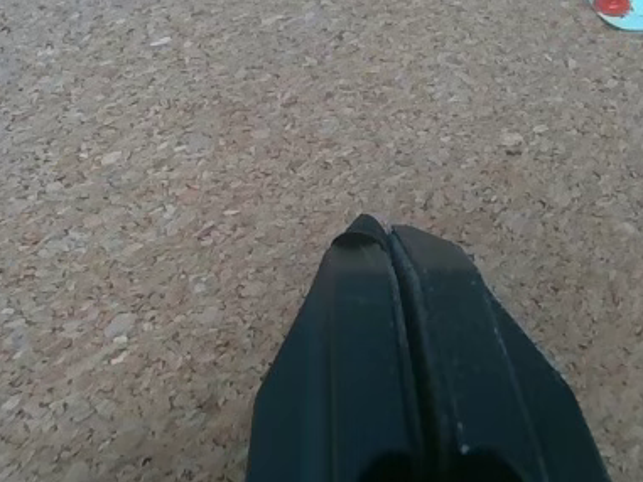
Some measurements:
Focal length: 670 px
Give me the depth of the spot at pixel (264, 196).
11.7 cm

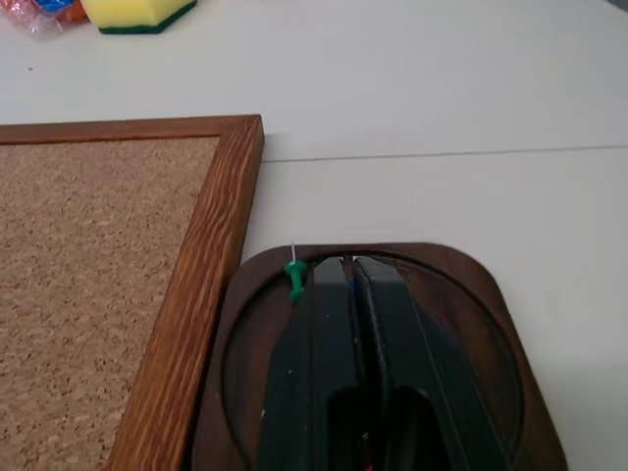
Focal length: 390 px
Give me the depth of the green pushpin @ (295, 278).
13.1 cm

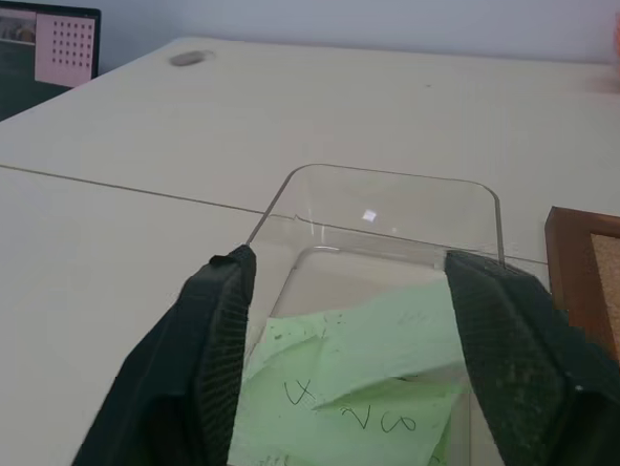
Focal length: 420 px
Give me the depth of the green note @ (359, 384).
16.6 cm

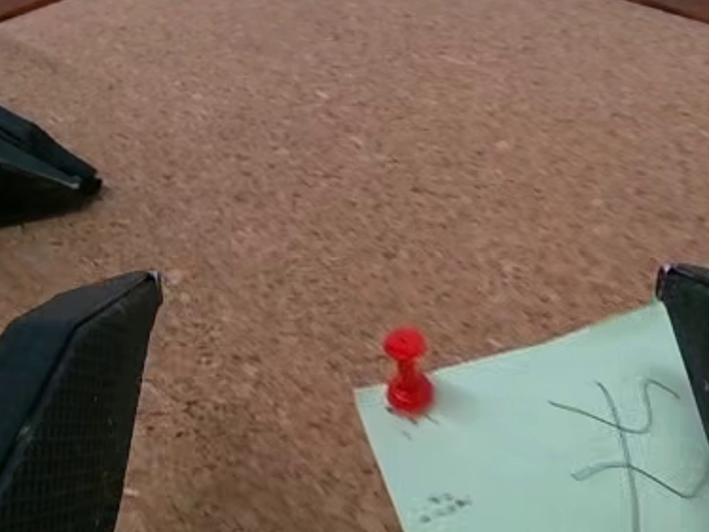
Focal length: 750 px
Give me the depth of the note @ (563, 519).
11.1 cm

